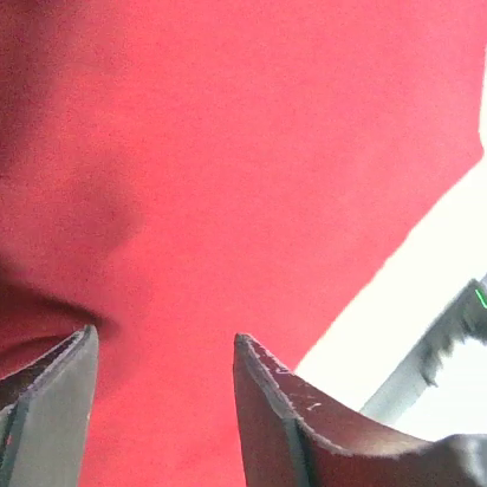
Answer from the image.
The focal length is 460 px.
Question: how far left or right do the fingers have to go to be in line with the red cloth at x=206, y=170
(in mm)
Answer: right 15

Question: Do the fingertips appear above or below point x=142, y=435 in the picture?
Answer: above

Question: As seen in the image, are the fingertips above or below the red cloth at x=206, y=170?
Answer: below

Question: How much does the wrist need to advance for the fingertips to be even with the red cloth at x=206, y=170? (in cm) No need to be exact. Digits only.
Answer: 10

